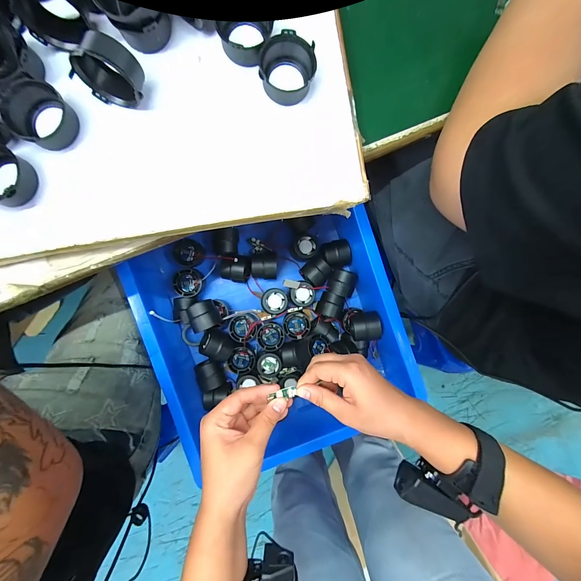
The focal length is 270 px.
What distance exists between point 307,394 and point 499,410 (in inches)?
50.13

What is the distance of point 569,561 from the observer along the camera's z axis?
217mm

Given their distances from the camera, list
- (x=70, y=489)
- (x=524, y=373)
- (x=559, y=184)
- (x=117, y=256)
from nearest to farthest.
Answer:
(x=559, y=184) < (x=70, y=489) < (x=117, y=256) < (x=524, y=373)

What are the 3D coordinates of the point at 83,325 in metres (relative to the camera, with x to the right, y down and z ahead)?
(-0.356, 0.060, 0.472)

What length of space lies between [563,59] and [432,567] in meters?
0.598

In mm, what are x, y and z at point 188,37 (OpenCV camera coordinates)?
(-102, -251, 273)

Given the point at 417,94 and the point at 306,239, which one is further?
the point at 306,239

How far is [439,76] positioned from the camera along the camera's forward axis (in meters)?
0.312

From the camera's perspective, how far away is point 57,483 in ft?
0.680

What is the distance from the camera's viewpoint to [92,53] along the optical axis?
22.2 cm

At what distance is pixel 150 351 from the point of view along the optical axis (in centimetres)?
43.9

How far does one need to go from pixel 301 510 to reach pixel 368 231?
20.94 inches

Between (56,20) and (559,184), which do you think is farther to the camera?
(56,20)

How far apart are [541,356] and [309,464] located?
542 millimetres

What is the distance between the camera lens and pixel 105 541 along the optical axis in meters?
0.405

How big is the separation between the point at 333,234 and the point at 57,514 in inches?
21.43

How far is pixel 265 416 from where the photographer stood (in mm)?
270

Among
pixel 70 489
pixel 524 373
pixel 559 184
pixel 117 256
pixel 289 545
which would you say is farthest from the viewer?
pixel 289 545

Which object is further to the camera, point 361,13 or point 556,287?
point 361,13

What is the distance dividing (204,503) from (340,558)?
0.356 metres

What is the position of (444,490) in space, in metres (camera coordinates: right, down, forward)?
(0.150, 0.195, 0.267)

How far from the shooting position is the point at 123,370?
1.501 ft

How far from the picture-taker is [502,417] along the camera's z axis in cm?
114.6
